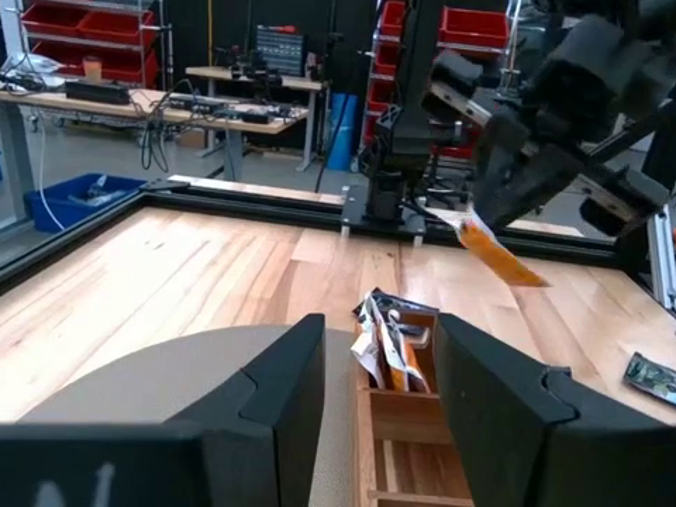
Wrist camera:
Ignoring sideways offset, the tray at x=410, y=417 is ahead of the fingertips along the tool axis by 15 cm.
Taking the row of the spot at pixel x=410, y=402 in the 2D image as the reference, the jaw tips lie above it.
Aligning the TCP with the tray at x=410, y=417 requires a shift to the right.
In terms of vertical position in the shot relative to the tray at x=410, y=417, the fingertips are further up.
